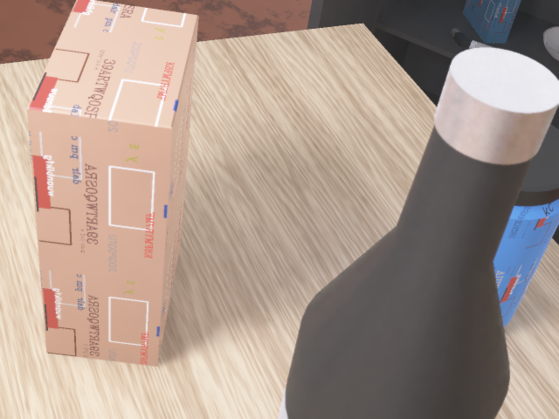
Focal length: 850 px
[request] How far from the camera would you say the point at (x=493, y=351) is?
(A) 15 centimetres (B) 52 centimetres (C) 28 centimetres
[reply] C
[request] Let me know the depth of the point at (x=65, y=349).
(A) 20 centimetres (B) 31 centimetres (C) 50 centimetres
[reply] C
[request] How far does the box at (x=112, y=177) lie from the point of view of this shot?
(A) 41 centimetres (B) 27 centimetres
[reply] A
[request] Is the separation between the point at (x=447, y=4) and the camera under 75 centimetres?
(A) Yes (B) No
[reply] B
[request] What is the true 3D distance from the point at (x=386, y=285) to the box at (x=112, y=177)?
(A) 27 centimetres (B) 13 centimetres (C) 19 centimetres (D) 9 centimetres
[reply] C
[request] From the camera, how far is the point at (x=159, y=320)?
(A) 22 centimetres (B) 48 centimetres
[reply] B
